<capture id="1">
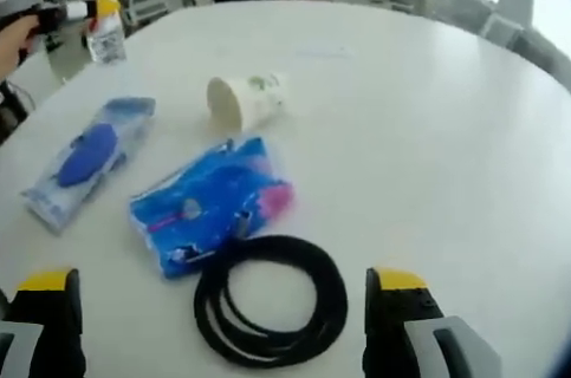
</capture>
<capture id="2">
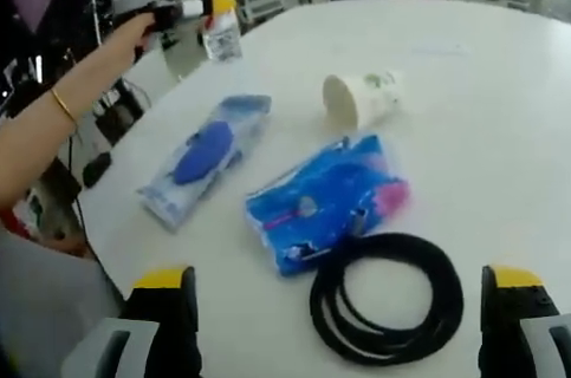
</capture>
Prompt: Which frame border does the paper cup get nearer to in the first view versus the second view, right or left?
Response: left

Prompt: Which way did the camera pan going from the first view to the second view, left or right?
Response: left

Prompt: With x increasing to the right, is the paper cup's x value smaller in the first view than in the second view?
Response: yes

